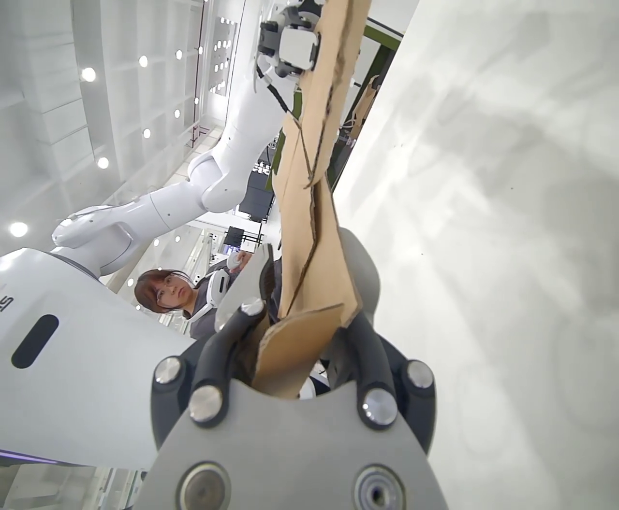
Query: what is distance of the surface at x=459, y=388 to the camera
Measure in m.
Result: It's 0.20 m away.
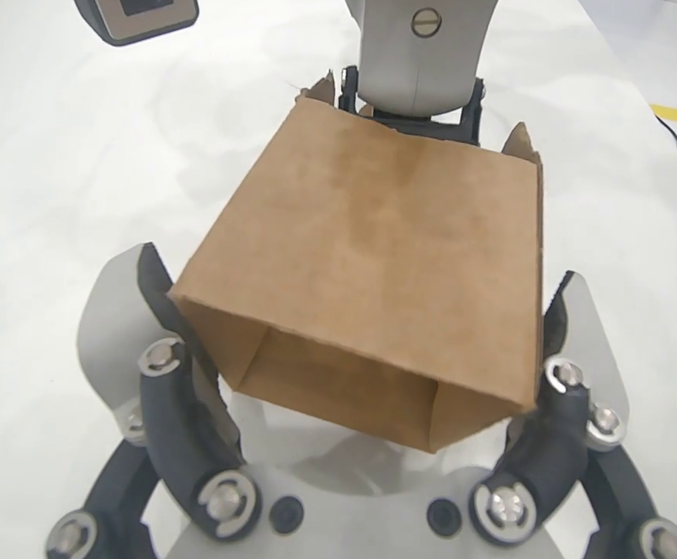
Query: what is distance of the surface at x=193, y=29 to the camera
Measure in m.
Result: It's 0.29 m away.
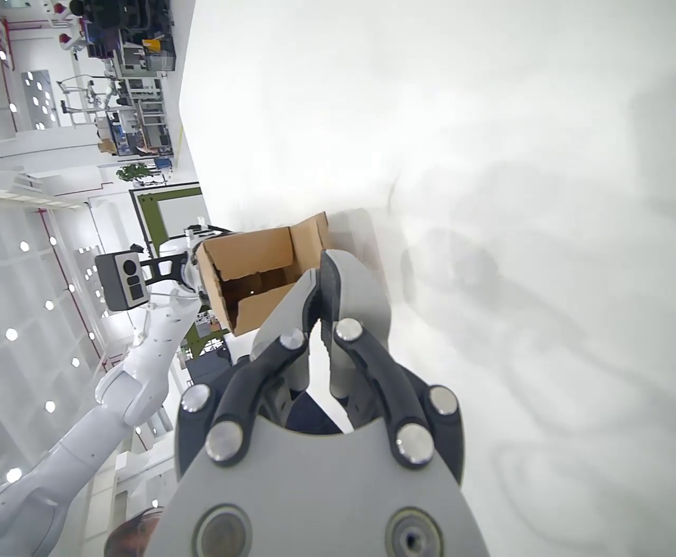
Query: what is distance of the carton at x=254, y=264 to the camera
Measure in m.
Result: It's 0.22 m away.
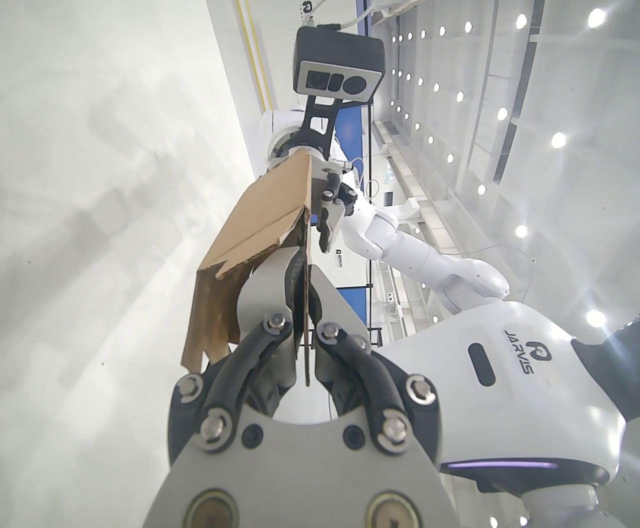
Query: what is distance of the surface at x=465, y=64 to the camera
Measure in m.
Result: It's 4.44 m away.
